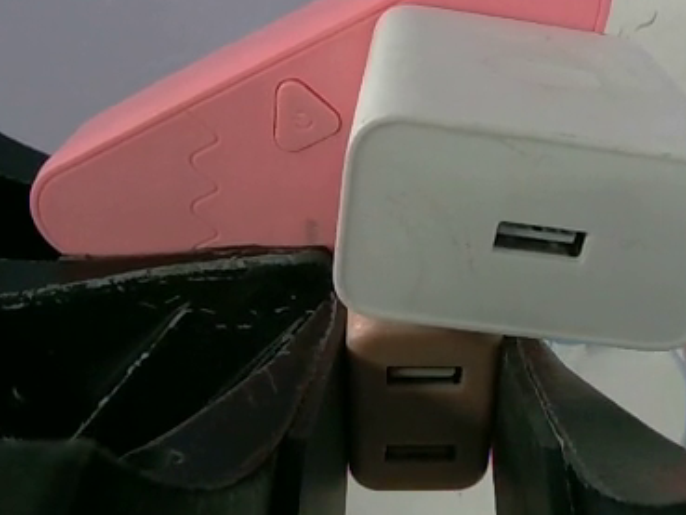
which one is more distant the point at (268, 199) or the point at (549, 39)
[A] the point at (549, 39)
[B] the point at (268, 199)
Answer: B
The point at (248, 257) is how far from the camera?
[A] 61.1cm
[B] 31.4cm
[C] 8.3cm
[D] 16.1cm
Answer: D
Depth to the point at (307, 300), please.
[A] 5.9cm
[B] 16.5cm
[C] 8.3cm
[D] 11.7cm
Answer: B
